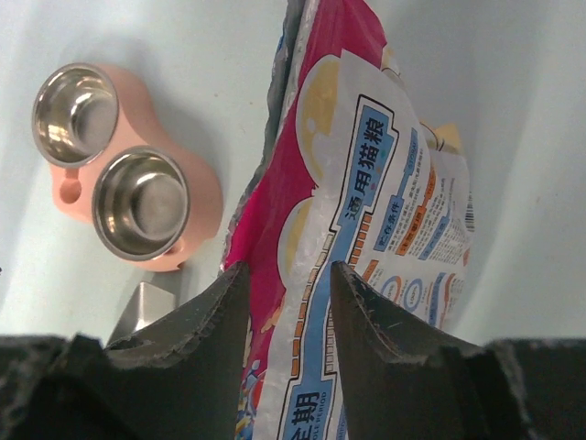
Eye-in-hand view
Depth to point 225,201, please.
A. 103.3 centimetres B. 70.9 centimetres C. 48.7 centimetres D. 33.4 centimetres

C.

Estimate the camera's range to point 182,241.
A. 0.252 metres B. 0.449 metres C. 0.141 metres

B.

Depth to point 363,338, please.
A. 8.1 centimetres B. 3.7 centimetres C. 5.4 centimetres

A.

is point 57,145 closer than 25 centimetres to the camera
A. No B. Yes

A.

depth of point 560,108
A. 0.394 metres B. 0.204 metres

A.

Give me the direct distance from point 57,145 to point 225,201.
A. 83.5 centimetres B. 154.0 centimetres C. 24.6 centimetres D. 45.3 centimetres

C.

